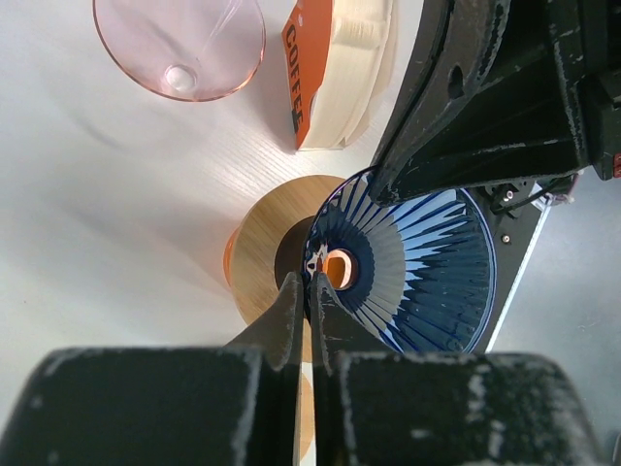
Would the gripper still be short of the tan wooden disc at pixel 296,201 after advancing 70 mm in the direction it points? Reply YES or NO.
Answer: YES
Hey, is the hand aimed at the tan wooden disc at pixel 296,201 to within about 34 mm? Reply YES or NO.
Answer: NO
